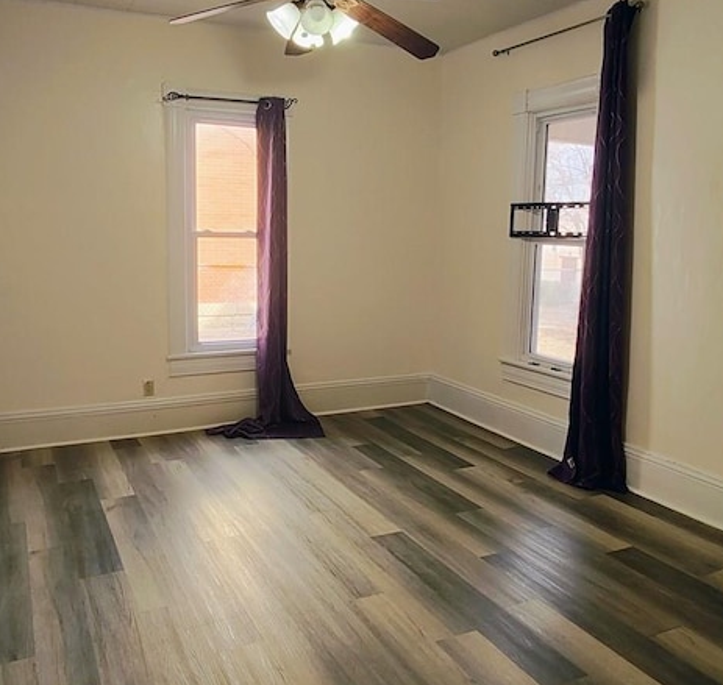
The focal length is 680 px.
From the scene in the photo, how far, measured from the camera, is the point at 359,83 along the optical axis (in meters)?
4.80

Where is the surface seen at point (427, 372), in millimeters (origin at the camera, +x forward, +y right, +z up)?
(5459, 521, -232)

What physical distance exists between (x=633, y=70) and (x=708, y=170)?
0.71 m

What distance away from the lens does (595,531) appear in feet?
10.7

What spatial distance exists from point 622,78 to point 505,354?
188 cm

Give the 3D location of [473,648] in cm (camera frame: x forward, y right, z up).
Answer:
(236, 38, -103)

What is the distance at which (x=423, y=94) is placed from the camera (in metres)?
5.05

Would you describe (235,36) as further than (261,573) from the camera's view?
Yes

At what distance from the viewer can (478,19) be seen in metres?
4.13

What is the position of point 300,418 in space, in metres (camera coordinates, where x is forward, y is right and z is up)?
(4.73, -0.42, -0.53)

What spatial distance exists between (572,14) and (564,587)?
309 cm

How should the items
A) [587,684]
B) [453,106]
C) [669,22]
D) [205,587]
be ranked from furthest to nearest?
1. [453,106]
2. [669,22]
3. [205,587]
4. [587,684]

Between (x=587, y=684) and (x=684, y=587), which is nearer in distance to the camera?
(x=587, y=684)

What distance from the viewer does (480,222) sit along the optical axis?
479 cm

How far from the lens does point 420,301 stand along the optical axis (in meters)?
5.33

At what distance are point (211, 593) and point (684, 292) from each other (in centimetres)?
259

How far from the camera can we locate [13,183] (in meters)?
3.93

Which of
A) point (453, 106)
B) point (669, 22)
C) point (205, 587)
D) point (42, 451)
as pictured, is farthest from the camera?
point (453, 106)

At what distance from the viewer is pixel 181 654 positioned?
89.8 inches

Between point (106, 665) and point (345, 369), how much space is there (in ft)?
10.2

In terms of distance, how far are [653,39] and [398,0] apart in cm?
139

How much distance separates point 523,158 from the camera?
436cm
